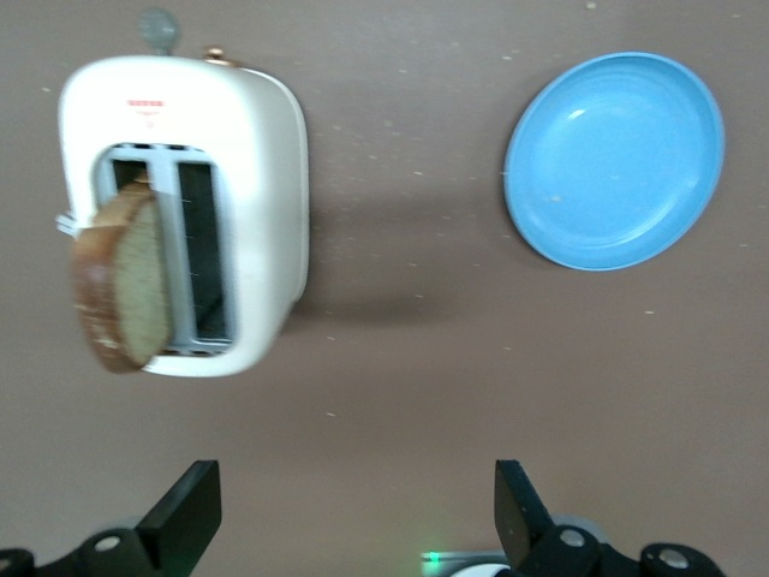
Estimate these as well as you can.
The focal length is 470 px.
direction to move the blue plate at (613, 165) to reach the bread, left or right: left
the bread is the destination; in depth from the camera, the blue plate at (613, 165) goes closer
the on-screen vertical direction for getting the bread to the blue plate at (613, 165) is up
